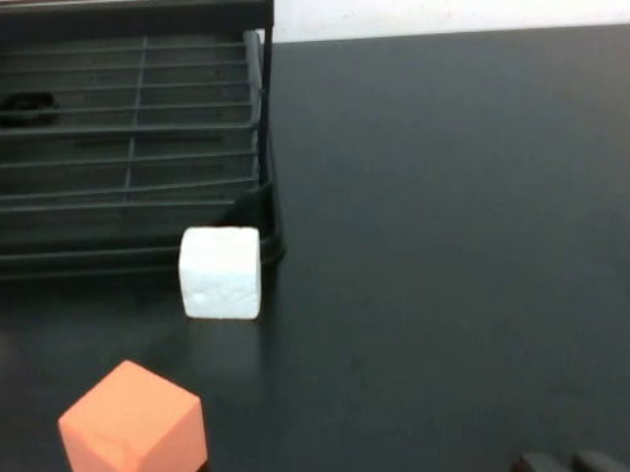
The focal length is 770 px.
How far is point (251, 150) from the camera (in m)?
0.457
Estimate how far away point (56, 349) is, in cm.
35.7
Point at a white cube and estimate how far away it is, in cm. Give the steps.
Position in the image: (220, 273)
Edge pixels: (219, 227), (219, 319)
Apparent span = 319 - 227 = 92 px
Physical span ≈ 4.4 cm
Distance from the camera = focal length × physical span / apparent span = 770 × 4.4 / 92 = 36.8 cm
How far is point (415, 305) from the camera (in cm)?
37.7
